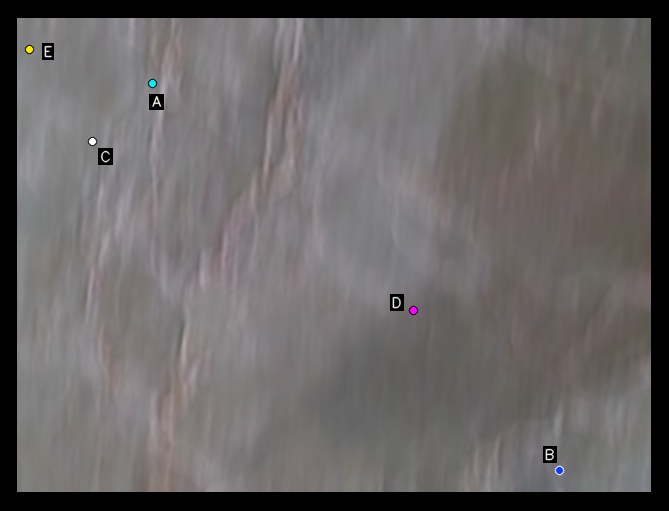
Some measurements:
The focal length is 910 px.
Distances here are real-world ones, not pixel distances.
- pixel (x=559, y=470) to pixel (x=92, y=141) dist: 8.3cm
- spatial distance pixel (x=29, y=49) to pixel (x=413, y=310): 6.7cm
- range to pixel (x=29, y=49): 13.6cm
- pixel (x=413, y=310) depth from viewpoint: 12.3cm
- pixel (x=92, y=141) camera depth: 13.7cm
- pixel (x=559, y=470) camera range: 12.3cm
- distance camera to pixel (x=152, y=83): 12.8cm
